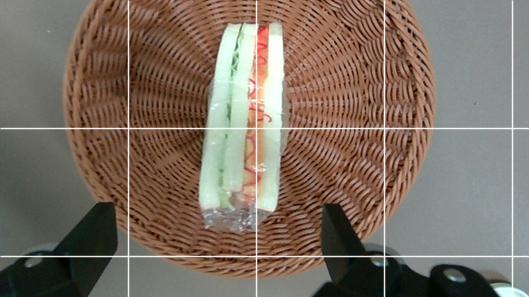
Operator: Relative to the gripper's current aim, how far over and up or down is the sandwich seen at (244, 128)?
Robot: Right: 0.4 in / up: 0.8 in.
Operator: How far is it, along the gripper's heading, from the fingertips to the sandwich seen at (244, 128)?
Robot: 2.8 in.
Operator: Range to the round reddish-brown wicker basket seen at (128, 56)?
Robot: 12.1 in.
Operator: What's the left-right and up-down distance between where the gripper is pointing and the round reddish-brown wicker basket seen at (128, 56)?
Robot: Left: 3.6 in / up: 2.5 in.
